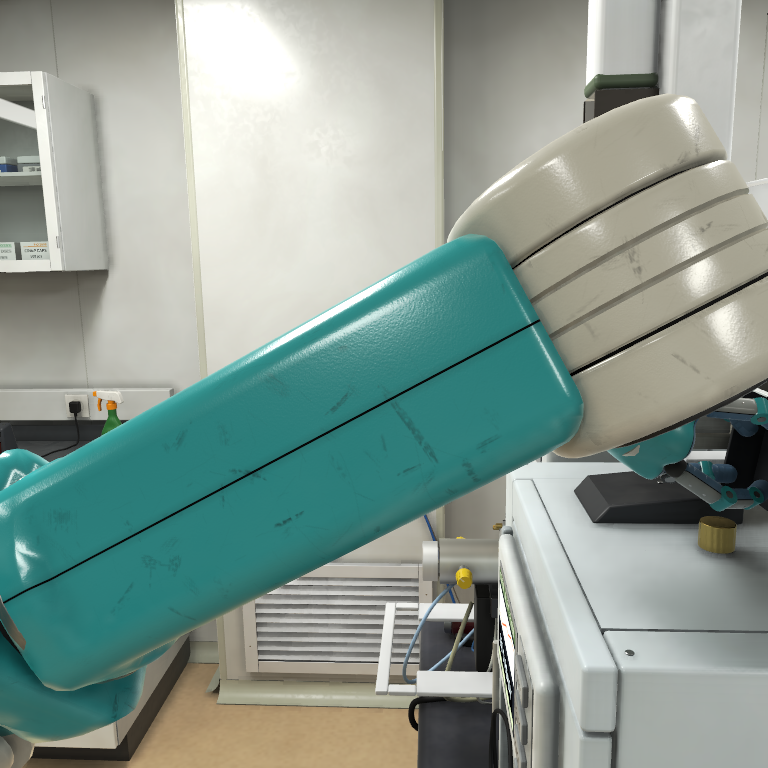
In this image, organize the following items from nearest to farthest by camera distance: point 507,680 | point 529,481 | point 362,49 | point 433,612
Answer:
point 507,680 < point 529,481 < point 433,612 < point 362,49

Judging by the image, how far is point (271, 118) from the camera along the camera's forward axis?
2.09 m

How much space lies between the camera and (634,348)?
0.629 feet

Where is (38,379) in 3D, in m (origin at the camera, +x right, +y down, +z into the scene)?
(-1.260, -0.016, 2.539)

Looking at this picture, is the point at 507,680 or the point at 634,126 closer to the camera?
the point at 634,126

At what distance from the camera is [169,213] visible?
2.40m

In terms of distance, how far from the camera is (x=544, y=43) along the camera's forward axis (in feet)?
7.30

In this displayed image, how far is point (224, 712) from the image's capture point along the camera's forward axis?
2.35 m

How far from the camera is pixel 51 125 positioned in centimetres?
207.8

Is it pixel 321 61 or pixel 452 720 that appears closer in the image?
pixel 452 720

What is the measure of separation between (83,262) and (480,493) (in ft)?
5.13

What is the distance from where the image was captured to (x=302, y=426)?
0.708 feet

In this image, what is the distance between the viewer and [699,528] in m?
0.58

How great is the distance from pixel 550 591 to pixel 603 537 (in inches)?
4.12

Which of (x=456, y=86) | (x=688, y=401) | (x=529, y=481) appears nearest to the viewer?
(x=688, y=401)

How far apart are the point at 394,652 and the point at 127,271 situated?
160.8 cm

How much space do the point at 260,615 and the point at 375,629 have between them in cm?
39.6

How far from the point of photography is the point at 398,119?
2.07 meters

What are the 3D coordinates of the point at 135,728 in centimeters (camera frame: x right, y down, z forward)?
(-77.8, 107.8, 217.9)

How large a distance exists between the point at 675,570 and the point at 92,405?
2.33 m

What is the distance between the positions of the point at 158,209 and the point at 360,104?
815 millimetres

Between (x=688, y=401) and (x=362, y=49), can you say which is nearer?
(x=688, y=401)

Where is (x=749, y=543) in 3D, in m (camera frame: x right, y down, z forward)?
(0.311, 0.136, 0.592)
